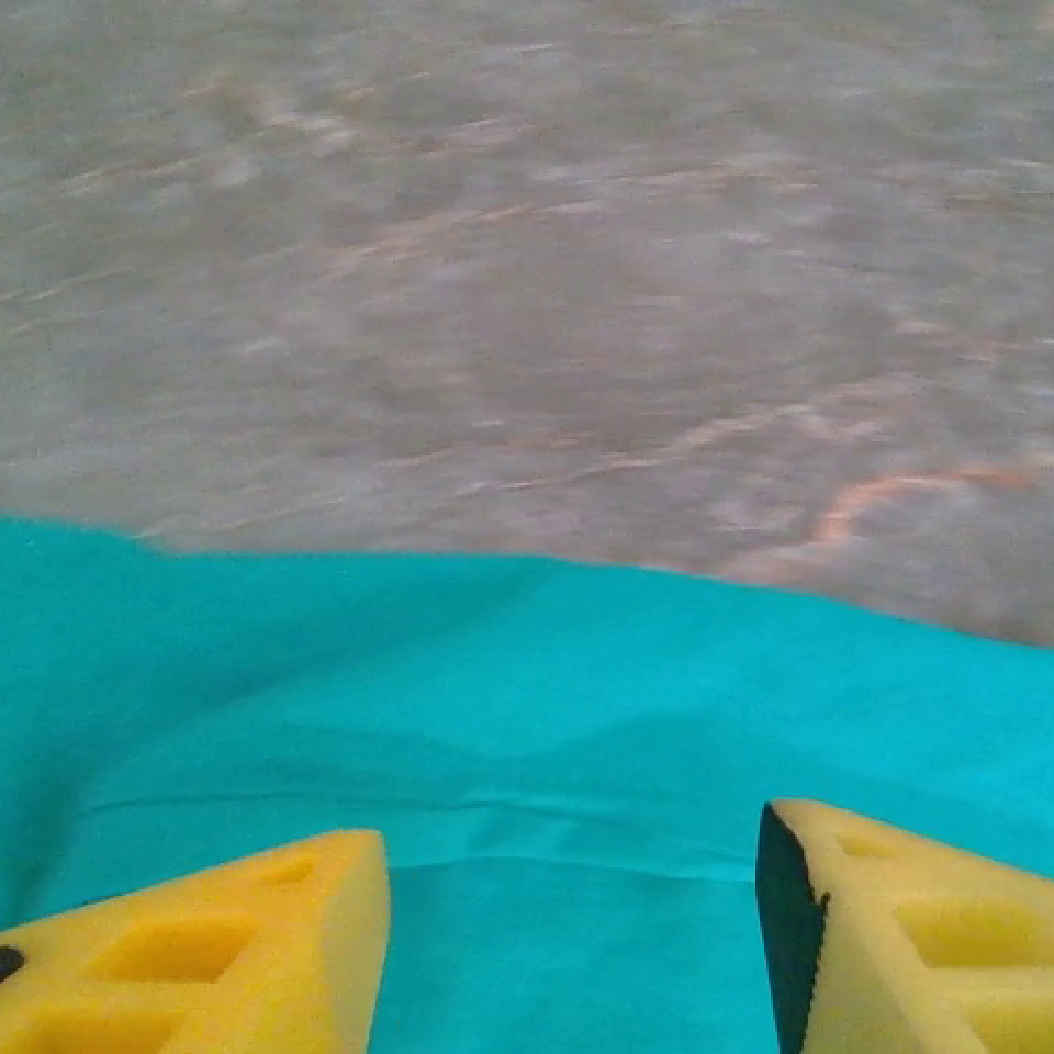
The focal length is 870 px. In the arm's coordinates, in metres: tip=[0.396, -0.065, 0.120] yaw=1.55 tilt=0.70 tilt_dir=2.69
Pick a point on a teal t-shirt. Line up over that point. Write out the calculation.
Teal t-shirt: at (528, 725)
Going straight down, the gripper lands at: (423, 766)
Error right in the image ≈ 0.024 m
Error up in the image ≈ 0.008 m
Image right, in the arm's axes = (cos(yaw), sin(yaw)) = (cos(1.55), sin(1.55)) = (0.021, 1.000)
Image up, in the arm's axes = (-sin(yaw), cos(yaw)) = (-1.000, 0.021)
Move = error right × image right + error up × image up = 0.024 × (0.021, 1.000) + 0.008 × (-1.000, 0.021) = (-0.007, 0.024) m
New position = tip + move = (0.396, -0.065) + (-0.007, 0.024) = (0.389, -0.041) m
Length of the move = √((-0.007)² + 0.024²) = 0.025 m
Already lined up (within 0.02 m)? 0.025 ≥ 0.02, so no
